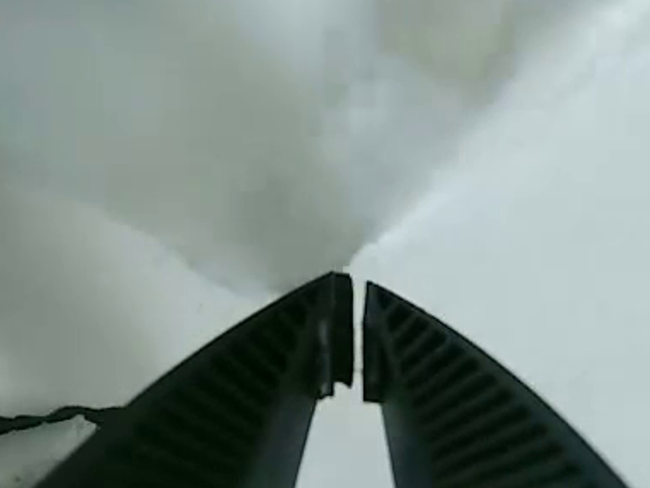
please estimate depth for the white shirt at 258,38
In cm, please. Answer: 14.8 centimetres.
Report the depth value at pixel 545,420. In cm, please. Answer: 9.6 centimetres.
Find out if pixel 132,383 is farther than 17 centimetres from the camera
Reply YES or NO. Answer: YES.
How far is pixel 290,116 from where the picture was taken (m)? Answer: 0.158 metres.
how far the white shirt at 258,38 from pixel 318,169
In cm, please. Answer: 3.2 centimetres.
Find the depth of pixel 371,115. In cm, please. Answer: 15.2 centimetres.
